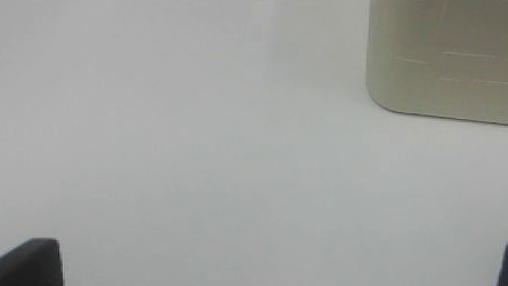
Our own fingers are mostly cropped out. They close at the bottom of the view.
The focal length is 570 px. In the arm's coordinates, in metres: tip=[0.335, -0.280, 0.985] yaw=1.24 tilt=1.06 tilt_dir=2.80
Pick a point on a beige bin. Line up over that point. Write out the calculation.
Beige bin: at (497, 38)
Going straight down, the gripper lands: below the picture
Offset right in the picture: about 0.154 m
Offset up in the picture: about 0.241 m
Picture right, in the arm's axes = (cos(yaw), sin(yaw)) = (cos(1.24), sin(1.24)) = (0.325, 0.946)
Picture up, in the arm's axes = (-sin(yaw), cos(yaw)) = (-0.946, 0.325)
Move = offset right * picture right + offset up * picture up = 0.154 * (0.325, 0.946) + 0.241 * (-0.946, 0.325) = (-0.178, 0.224) m
Goal = tip + move = (0.335, -0.280) + (-0.178, 0.224) = (0.157, -0.056) m
Distance to move = sqrt((-0.178)^2 + 0.224^2) = 0.286 m
Lined up already (within 0.02 m)? 0.286 >= 0.02, so no
